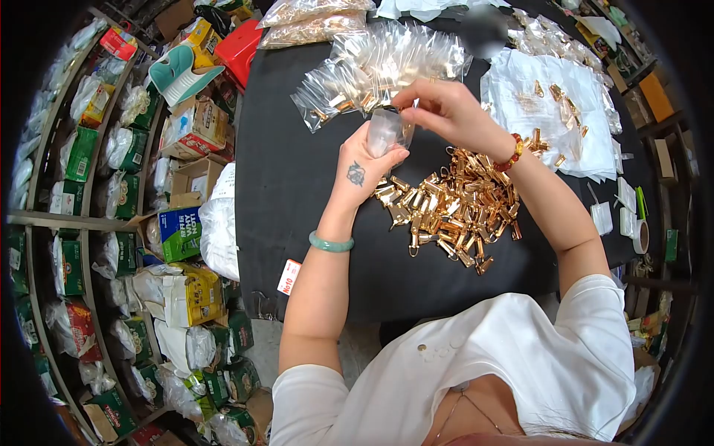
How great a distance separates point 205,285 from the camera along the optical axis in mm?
787

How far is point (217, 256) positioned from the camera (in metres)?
0.405

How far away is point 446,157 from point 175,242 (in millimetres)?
995

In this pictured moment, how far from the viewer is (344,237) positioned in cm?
29.3

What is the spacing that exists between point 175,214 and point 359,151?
87.3cm

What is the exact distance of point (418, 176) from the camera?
0.331 m

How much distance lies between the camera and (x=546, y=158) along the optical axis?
0.955ft

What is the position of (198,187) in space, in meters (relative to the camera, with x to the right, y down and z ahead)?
(-0.947, -0.275, 1.113)

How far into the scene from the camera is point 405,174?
333 millimetres

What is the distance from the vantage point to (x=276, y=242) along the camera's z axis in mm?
347

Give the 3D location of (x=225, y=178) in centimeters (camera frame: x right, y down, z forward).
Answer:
(-27.8, -11.6, 41.7)

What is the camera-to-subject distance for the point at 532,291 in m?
0.299

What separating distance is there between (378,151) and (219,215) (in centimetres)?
31.6

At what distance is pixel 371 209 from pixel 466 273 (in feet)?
0.571

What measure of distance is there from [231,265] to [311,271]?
0.776 ft

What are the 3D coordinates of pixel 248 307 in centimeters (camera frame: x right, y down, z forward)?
(-18.8, 13.0, 35.4)

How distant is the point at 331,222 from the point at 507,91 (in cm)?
39.3

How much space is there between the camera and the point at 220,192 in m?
0.405
